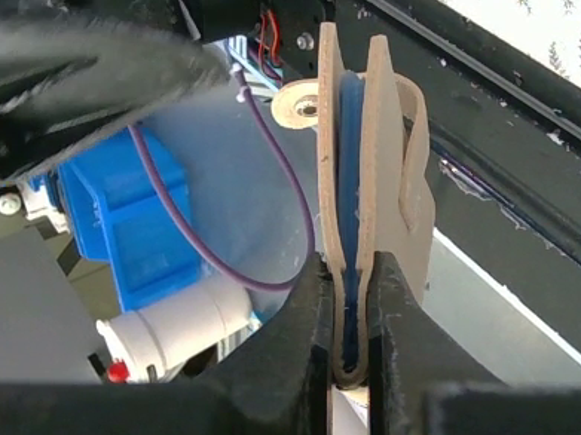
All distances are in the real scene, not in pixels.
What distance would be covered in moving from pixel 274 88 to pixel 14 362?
7.256 feet

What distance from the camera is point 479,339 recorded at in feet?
1.525

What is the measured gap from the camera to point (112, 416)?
1.37 inches

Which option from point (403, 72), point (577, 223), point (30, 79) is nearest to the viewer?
point (30, 79)

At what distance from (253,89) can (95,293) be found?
2.565 metres

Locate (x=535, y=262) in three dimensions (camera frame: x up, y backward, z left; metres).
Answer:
(-0.028, -0.387, -0.152)

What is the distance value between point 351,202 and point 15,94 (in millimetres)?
110

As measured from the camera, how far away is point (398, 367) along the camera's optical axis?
8.1cm

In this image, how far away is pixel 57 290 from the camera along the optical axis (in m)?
2.698

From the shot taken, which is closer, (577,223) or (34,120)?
(34,120)

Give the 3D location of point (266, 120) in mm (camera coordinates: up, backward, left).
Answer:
(90, -601, 21)

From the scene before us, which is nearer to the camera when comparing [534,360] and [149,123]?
[534,360]

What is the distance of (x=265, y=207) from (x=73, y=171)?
266mm

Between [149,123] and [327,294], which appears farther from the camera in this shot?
[149,123]

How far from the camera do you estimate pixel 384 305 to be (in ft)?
0.348

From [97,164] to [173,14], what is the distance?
39.2 centimetres

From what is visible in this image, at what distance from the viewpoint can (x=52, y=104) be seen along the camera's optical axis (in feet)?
0.635

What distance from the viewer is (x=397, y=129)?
0.151m

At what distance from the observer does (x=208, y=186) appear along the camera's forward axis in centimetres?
78.3

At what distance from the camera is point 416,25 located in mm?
398

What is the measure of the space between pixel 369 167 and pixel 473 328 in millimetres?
367

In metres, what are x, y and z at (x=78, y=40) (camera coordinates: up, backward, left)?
(0.047, -0.173, 0.055)

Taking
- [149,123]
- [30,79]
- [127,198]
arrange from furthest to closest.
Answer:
[149,123]
[127,198]
[30,79]
